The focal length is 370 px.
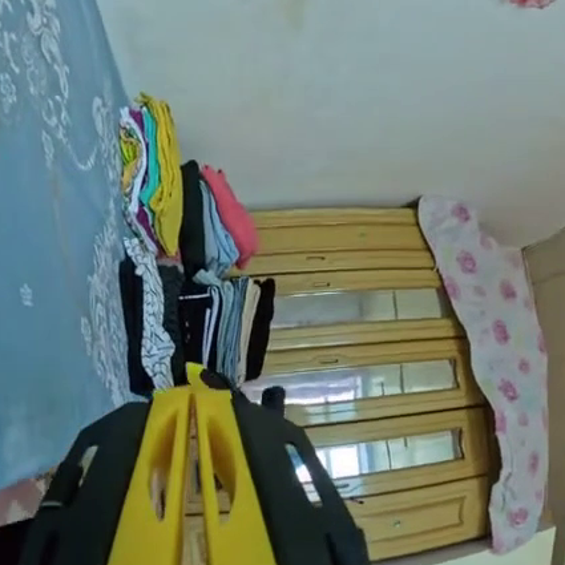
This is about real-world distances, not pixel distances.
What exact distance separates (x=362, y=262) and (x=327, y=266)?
0.649ft

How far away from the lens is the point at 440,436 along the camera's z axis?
6.154 feet

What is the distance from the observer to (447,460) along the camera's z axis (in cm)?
182.3

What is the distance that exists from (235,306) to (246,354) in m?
0.162

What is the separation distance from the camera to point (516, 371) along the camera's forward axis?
71.27 inches

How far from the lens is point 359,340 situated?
194.7 cm

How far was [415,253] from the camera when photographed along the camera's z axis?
2.139 metres

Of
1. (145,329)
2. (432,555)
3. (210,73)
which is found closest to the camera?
(145,329)

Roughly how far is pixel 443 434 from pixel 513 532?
750 mm

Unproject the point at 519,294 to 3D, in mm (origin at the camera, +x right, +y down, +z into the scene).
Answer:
(1345, -24, 1969)

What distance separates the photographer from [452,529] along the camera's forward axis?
170.5 centimetres

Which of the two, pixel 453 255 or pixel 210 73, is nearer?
pixel 210 73

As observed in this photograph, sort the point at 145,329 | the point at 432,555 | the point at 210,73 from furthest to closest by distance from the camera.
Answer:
the point at 432,555, the point at 210,73, the point at 145,329

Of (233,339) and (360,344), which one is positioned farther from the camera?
(360,344)

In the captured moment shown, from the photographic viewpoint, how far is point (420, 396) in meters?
1.919

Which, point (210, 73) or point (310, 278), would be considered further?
point (310, 278)

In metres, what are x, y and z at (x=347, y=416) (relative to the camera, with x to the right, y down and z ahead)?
(0.355, 0.664, 1.840)

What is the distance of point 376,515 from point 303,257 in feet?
4.593

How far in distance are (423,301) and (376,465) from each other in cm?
92.2

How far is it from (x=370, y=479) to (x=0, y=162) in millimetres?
1956

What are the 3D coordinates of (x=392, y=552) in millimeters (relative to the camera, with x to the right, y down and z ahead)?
(685, 1367, 1629)

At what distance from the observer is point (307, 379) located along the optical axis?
1.877m

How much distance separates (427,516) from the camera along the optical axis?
1.707m
